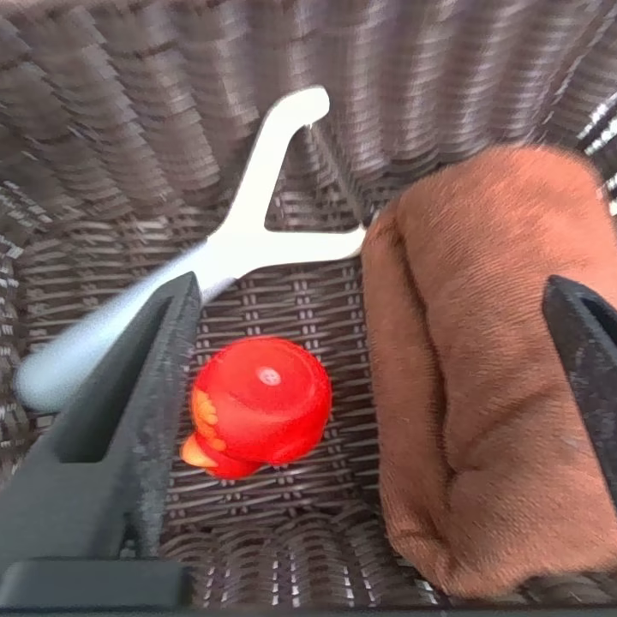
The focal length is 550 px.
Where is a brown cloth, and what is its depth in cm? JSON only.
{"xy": [501, 519], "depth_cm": 14.1}
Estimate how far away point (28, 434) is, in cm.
21.1
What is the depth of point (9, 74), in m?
0.155
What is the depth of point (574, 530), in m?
0.134
